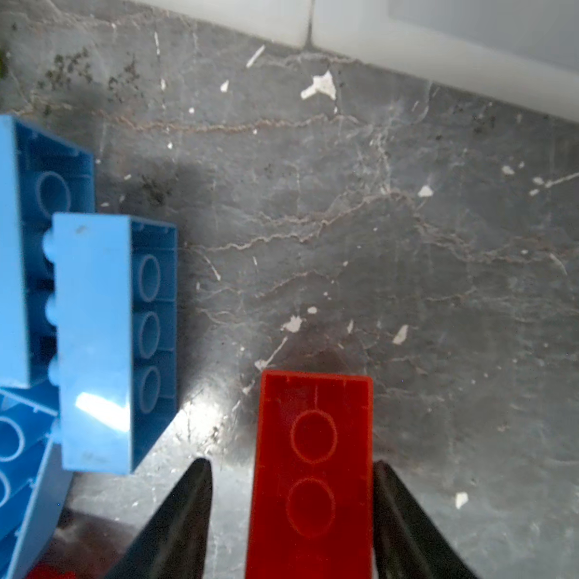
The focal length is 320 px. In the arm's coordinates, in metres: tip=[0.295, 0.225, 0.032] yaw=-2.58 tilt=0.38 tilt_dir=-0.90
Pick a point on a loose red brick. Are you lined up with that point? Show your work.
Loose red brick: at (315, 452)
Going straight down, the gripper lands at: (290, 474)
Gap right in the picture ≈ 0.007 m
Gap up in the picture ≈ 0.011 m
Picture right, in the arm's axes = (cos(yaw), sin(yaw)) = (cos(-2.58), sin(-2.58)) = (-0.846, -0.533)
Picture up, in the arm's axes = (-sin(yaw), cos(yaw)) = (0.533, -0.846)
Move = gap right × picture right + gap up × picture up = 0.007 × (-0.846, -0.533) + 0.011 × (0.533, -0.846) = (0.000, -0.013) m
Target = tip + move = (0.295, 0.225) + (0.000, -0.013) = (0.295, 0.212) m
Length of the move = √(0.000² + (-0.013)²) = 0.013 m
Lined up (within 0.02 m)? 0.013 < 0.02, so yes
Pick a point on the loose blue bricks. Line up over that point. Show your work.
Loose blue bricks: at (100, 326)
Going straight down, the gripper lands at: (290, 474)
Gap right in the picture ≈ -0.047 m
Gap up in the picture ≈ 0.043 m
Picture right, in the arm's axes = (cos(yaw), sin(yaw)) = (cos(-2.58), sin(-2.58)) = (-0.846, -0.533)
Picture up, in the arm's axes = (-sin(yaw), cos(yaw)) = (0.533, -0.846)
Move = gap right × picture right + gap up × picture up = -0.047 × (-0.846, -0.533) + 0.043 × (0.533, -0.846) = (0.063, -0.011) m
Target = tip + move = (0.295, 0.225) + (0.063, -0.011) = (0.358, 0.214) m
Length of the move = √(0.063² + (-0.011)²) = 0.064 m
Lined up before the move (within 0.02 m)? 0.064 ≥ 0.02, so no
